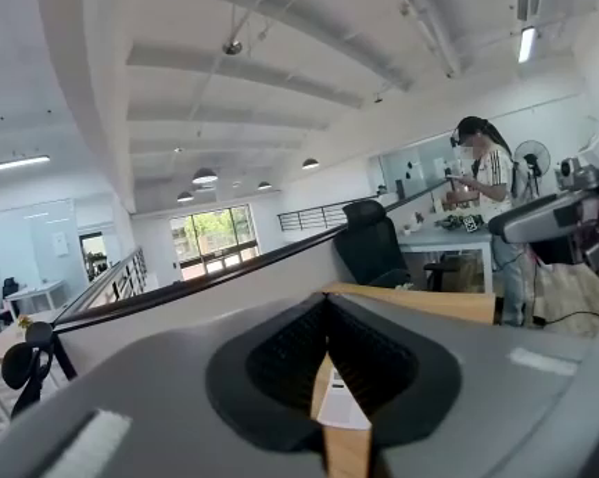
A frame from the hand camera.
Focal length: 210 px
Operator: Let me know the depth of point (226, 137). (in cm) Round it.
Robot: 527 centimetres
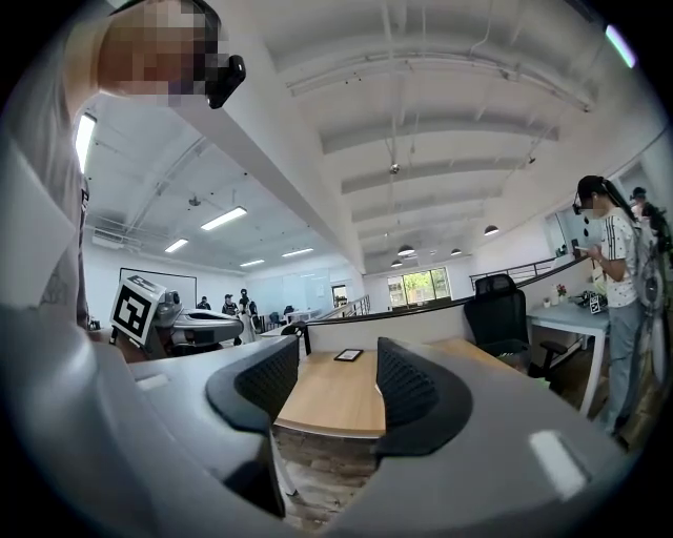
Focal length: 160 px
Operator: Let me know the depth of point (269, 310). (in cm) Round it.
Robot: 618 centimetres
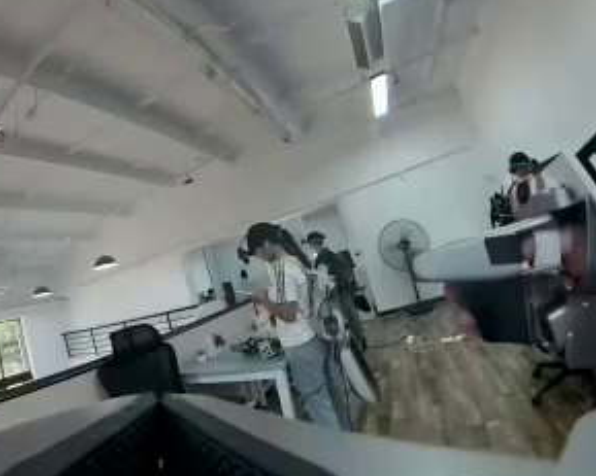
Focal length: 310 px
Operator: Let me know the depth of point (97, 159). (in cm) Round it.
Robot: 422 centimetres
